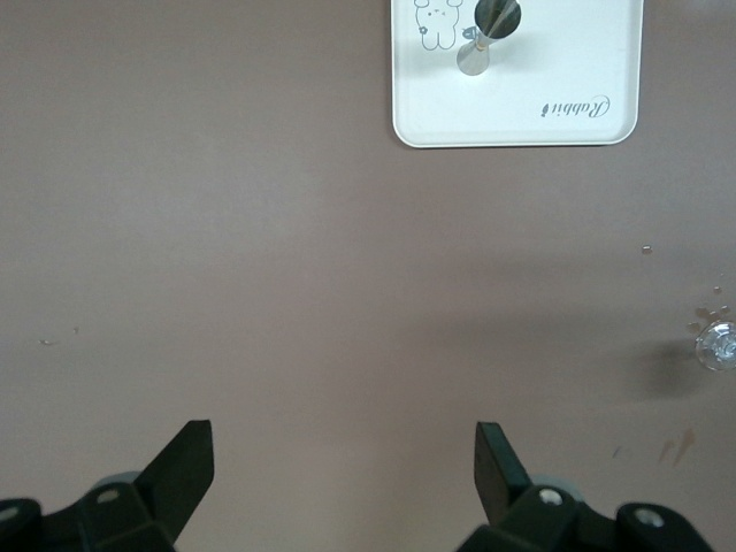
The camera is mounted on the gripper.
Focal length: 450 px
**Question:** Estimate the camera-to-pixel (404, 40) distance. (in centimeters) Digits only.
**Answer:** 55.7

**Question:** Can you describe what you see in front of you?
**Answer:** I see a plain greyish-beige surface with a white tray at the top, decorated with a cartoon rabbit and upside-down lettering, and a shiny metal object standing on it. At the right edge is a clear, round, glass-like object with drops of liquid near it. Two black gripper fingers reach in from the bottom.

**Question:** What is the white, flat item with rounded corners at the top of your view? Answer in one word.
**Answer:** Tray

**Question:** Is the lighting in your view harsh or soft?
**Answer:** Fairly soft and dim

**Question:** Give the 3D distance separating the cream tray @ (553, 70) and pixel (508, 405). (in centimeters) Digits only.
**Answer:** 44.4

